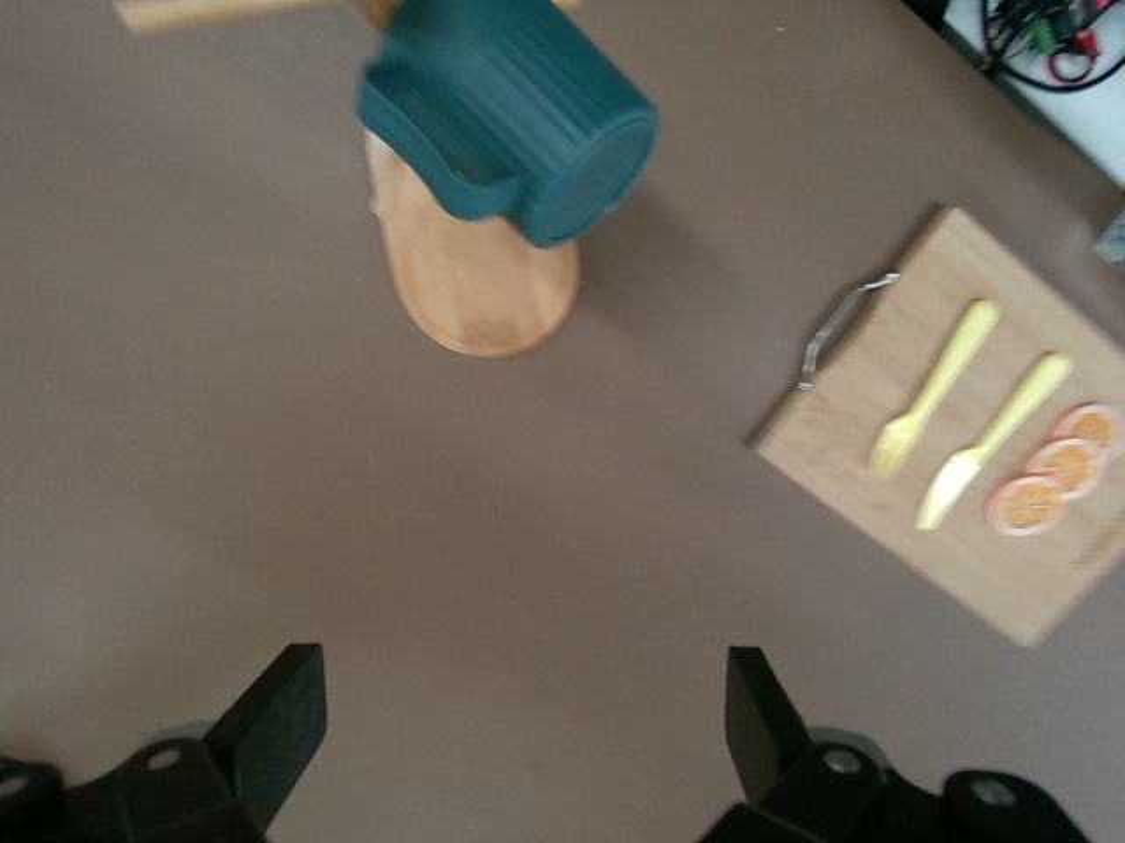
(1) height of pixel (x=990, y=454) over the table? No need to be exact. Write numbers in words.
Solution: Two centimetres
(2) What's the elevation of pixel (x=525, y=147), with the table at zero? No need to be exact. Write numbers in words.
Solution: Twenty-six centimetres
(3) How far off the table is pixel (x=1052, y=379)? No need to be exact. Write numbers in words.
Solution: Two centimetres
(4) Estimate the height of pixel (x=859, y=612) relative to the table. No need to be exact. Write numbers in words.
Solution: Zero centimetres
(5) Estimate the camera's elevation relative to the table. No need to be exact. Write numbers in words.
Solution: Fifty-four centimetres
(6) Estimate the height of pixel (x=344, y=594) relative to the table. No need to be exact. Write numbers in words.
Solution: Zero centimetres
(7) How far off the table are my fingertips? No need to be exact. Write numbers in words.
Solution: Forty centimetres
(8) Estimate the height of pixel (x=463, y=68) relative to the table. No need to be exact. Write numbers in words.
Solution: Twenty-five centimetres
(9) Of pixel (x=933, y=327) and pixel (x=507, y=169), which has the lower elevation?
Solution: Pixel (x=933, y=327)
